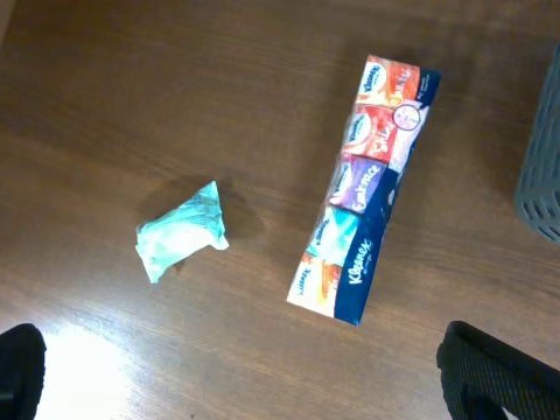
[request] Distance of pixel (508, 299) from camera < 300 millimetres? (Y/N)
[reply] N.
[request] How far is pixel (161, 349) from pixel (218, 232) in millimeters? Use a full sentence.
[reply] Pixel (161, 349) and pixel (218, 232) are 165 millimetres apart.
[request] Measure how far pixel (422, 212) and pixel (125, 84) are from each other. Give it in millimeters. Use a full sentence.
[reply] The straight-line distance between pixel (422, 212) and pixel (125, 84) is 409 millimetres.
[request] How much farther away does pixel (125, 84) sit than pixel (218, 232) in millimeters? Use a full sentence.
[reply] Depth-wise, pixel (125, 84) exceeds pixel (218, 232) by 79 millimetres.
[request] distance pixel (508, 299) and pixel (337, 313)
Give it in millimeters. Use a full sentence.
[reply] A string stretched from pixel (508, 299) to pixel (337, 313) would measure 181 millimetres.
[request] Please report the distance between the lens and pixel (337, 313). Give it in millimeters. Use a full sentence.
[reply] Pixel (337, 313) lies at roughly 368 millimetres from the camera.
